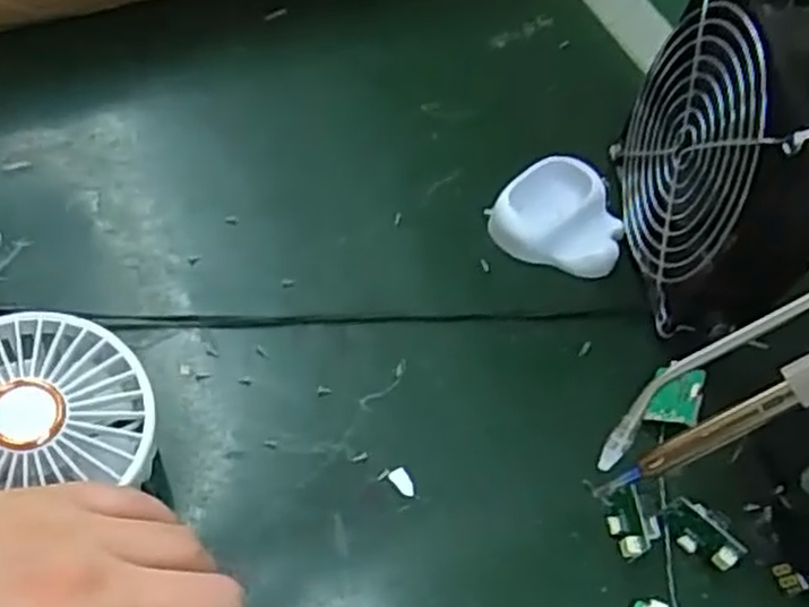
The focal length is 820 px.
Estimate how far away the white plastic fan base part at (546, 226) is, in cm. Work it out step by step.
Endpoints: (486, 223), (622, 223)
Real size ~ 6.6 cm
Size in pixels = 622 - 486 = 136 px
Depth = focal length * real size / size in pixels = 820 * 6.6 / 136 = 39.8 cm
